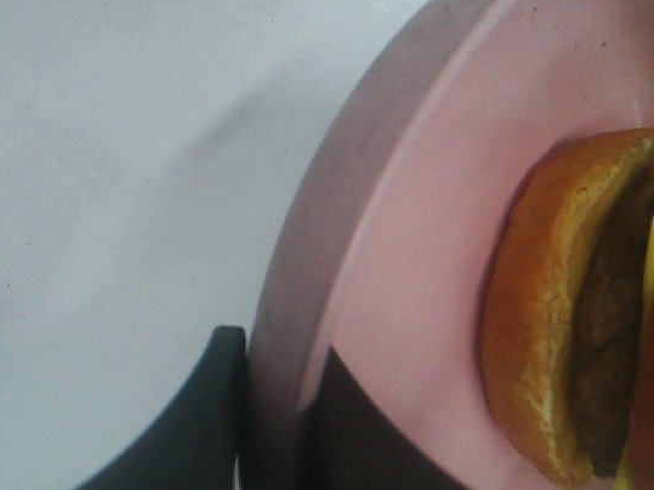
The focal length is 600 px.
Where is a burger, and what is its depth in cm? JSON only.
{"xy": [562, 320], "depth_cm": 14.0}
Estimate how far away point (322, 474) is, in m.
0.077
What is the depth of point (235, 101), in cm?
26.5
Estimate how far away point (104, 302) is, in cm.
23.4
